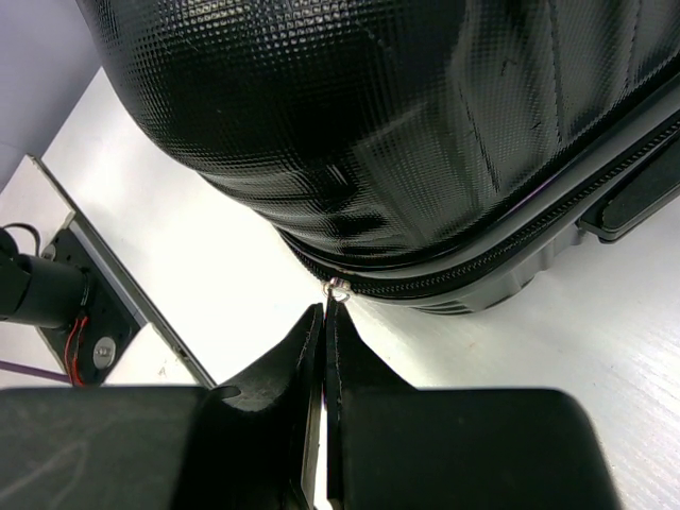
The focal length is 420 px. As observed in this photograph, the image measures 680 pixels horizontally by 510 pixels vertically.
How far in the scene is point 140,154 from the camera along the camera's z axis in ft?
1.493

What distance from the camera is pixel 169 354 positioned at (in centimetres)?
34.8

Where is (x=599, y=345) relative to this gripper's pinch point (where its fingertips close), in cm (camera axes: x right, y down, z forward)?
(13.5, 2.5, 6.1)

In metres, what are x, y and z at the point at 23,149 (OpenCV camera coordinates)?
(-0.444, -0.152, 0.580)

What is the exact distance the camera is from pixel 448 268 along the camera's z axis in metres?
0.133

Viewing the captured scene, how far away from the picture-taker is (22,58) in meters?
0.529

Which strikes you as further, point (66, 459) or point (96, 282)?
point (96, 282)

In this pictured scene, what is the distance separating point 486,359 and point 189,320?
0.781 ft

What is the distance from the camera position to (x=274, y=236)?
1.091ft

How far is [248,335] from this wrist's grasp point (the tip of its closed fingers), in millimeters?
185

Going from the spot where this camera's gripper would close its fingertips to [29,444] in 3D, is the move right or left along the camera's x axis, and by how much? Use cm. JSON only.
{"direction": "left", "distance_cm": 1.8}

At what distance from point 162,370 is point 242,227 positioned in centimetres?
13.6

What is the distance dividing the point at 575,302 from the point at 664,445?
7.3 cm

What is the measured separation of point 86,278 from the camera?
1.376 ft

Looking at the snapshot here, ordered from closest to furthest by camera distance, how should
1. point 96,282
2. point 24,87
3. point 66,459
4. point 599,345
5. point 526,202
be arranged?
point 66,459, point 526,202, point 599,345, point 96,282, point 24,87

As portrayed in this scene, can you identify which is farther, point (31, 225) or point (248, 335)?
point (31, 225)

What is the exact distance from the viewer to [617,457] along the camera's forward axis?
195mm

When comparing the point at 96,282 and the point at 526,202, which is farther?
the point at 96,282

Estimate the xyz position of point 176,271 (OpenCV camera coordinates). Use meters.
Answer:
(-0.148, 0.012, 0.375)

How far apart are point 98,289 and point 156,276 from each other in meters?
0.077

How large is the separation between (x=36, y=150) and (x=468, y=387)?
65.7 centimetres

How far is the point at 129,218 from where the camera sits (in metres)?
0.431

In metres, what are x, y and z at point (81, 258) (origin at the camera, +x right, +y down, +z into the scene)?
(-0.275, 0.001, 0.439)

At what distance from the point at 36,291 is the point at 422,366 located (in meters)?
0.339

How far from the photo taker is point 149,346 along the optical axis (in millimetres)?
361

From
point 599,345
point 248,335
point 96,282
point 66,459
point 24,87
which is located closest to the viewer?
point 66,459

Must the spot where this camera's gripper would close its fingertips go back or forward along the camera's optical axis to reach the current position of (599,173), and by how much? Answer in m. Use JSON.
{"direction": "back", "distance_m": 0.025}
